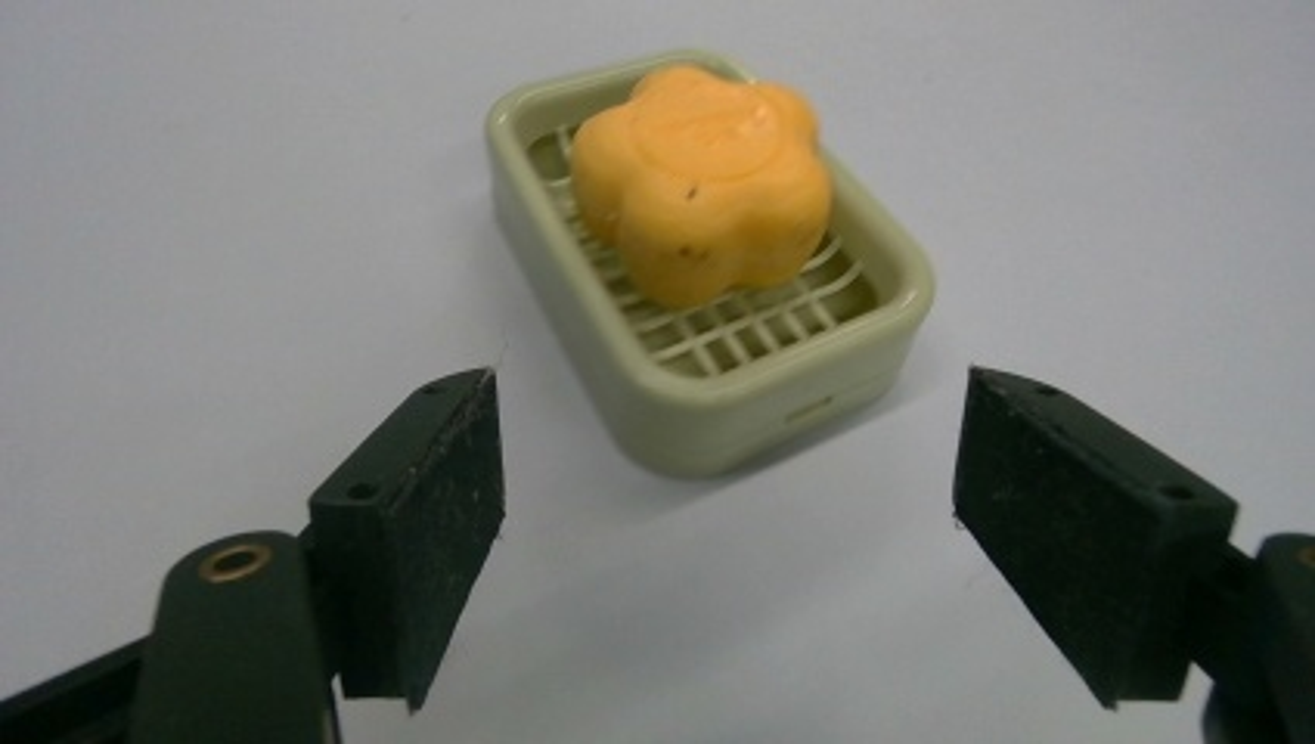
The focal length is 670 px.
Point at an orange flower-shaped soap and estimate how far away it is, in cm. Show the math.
Position in the image: (705, 175)
Opposite edges: (582, 212), (819, 150)
Apparent size = √((819 - 582)² + (212 - 150)²) = 245 px
Real size ≈ 5.9 cm
Depth = focal length · real size / apparent size = 670 · 5.9 / 245 = 16.1 cm
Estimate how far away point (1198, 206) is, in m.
0.232
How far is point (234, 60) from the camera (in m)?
0.250
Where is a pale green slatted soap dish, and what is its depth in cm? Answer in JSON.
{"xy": [730, 413], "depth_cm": 14.8}
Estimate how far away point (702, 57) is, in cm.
21.2
